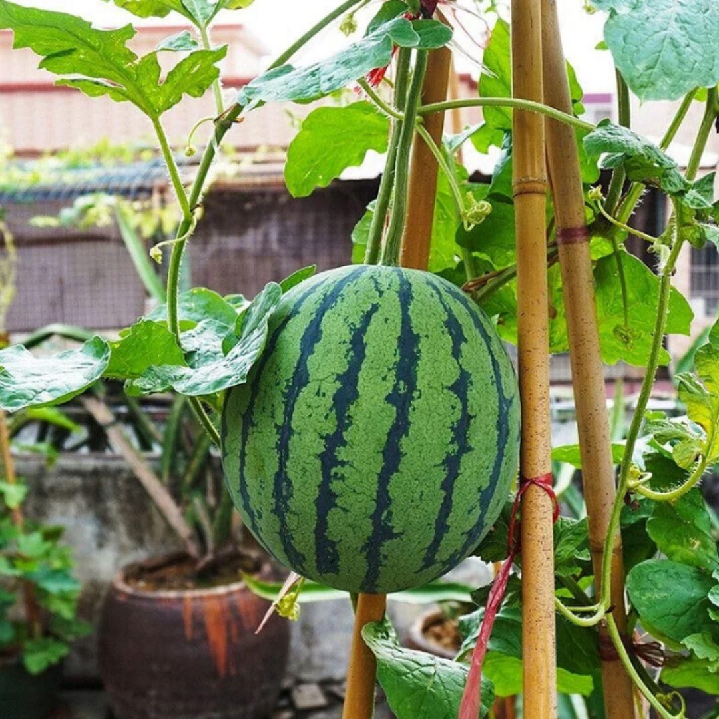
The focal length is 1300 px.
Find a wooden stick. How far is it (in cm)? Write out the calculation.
Location: (425, 168)
Edges: (413, 267), (443, 47)
Size in the image = √((443 - 413)² + (267 - 47)²) = 222 px
Actual size ≈ 16.8 cm
Depth = focal length × actual size / size in the image = 1300 × 16.8 / 222 = 98.4 cm
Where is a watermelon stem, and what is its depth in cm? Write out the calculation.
Location: (404, 162)
Edges: (389, 263), (421, 50)
Size in the image = √((421 - 389)² + (263 - 50)²) = 215 px
Actual size ≈ 14.9 cm
Depth = focal length × actual size / size in the image = 1300 × 14.9 / 215 = 90.1 cm
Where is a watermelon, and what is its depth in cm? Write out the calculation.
Location: (375, 429)
Edges: (337, 587), (409, 271)
Size in the image = √((409 - 337)² + (587 - 271)²) = 324 px
Actual size ≈ 21.5 cm
Depth = focal length × actual size / size in the image = 1300 × 21.5 / 324 = 86.3 cm
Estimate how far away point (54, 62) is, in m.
0.909
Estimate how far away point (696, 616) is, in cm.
98.9
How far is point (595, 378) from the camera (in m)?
0.936
